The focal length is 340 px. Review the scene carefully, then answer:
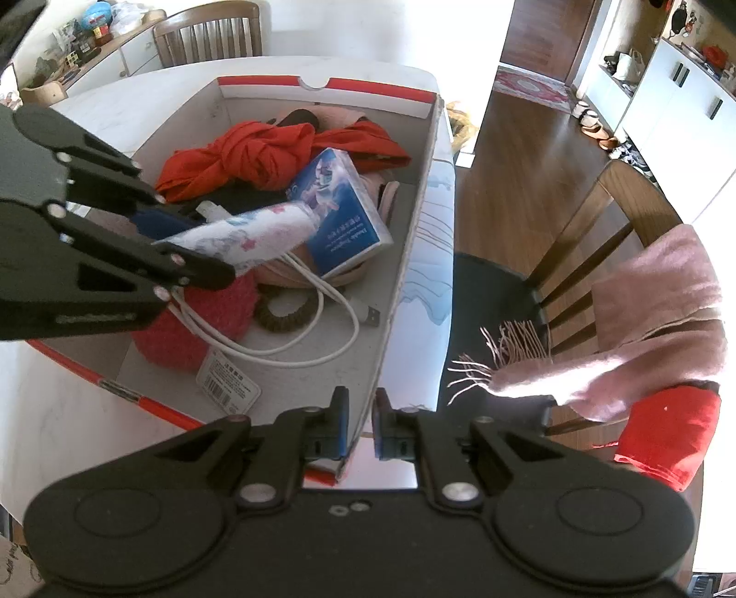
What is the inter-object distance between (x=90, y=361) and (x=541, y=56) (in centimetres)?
324.6

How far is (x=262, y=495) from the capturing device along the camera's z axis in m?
0.054

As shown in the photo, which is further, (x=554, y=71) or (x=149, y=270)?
(x=554, y=71)

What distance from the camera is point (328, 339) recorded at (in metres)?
0.252

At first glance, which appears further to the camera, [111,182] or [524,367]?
[524,367]

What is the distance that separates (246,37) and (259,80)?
104.5 cm

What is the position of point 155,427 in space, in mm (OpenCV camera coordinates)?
(-154, 86, 219)

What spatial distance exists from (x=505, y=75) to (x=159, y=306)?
2.897 meters

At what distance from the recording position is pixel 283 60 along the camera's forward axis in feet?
1.575

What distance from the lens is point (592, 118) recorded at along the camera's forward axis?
1675mm

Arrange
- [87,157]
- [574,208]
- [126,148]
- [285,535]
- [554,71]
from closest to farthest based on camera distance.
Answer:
1. [285,535]
2. [87,157]
3. [126,148]
4. [574,208]
5. [554,71]

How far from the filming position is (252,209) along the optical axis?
236 millimetres

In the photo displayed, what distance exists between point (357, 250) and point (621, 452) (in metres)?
0.336

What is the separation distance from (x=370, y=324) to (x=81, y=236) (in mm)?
203

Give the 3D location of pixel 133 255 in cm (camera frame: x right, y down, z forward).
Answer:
(-8.5, -2.3, 10.8)

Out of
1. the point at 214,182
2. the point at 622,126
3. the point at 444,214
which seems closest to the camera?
the point at 214,182

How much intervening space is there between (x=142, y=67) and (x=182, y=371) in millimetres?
1316

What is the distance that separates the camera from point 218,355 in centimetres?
21.0

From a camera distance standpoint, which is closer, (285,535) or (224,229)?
(285,535)

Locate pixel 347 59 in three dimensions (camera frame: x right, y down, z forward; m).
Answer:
(-0.018, -0.445, 0.476)

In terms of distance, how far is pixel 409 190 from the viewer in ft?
0.874

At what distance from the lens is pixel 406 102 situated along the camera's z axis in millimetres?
246

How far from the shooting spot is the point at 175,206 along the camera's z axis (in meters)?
0.222
